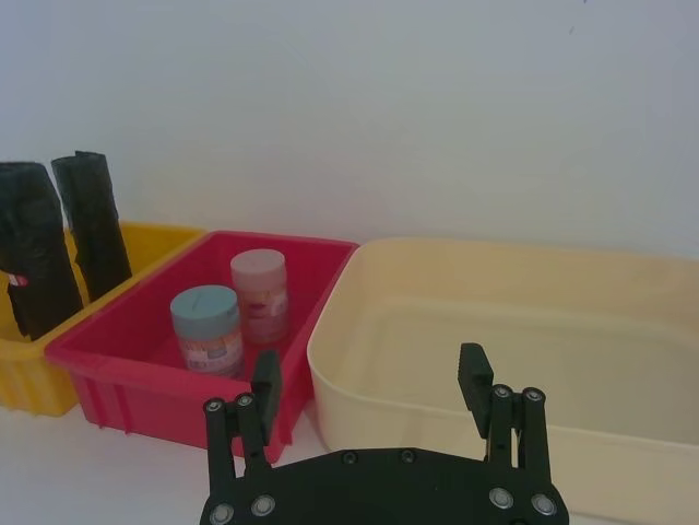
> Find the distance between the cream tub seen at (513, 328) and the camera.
~0.429 m
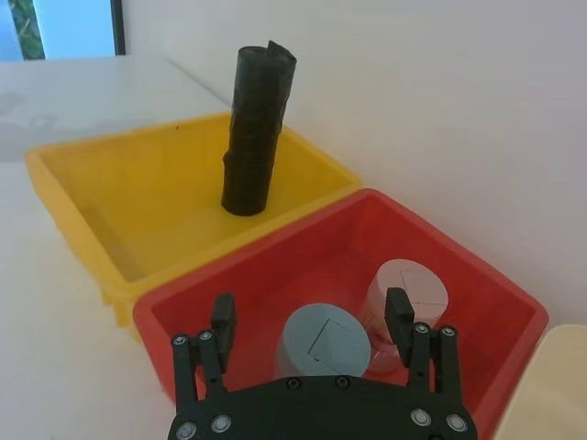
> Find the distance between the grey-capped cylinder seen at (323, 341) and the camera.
~0.191 m
